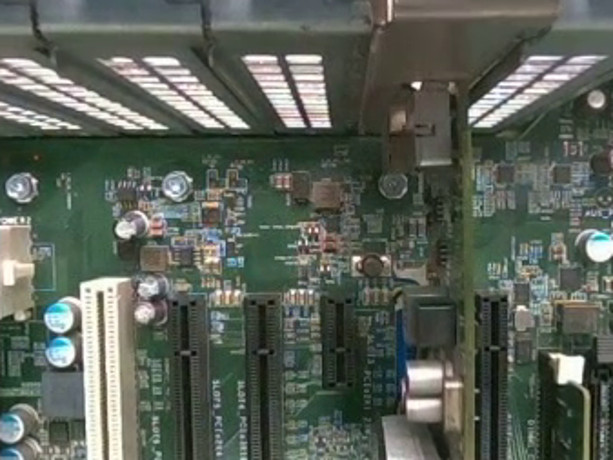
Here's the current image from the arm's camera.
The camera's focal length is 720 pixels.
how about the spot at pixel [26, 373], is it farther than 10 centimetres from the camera yes
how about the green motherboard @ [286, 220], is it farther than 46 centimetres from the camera no
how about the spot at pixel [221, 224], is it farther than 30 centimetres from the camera no
